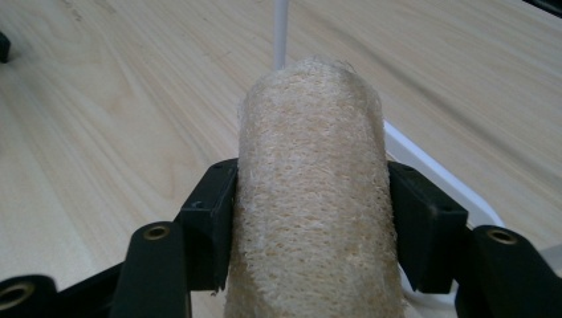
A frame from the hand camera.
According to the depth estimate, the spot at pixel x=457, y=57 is 234 millimeters from the camera.
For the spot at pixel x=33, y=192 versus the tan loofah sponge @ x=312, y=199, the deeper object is the spot at pixel x=33, y=192.
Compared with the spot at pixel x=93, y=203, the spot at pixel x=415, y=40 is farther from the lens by 82 millimeters.
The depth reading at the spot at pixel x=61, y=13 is 246 millimeters.
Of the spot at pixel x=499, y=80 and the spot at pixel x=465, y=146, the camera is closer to the spot at pixel x=465, y=146.
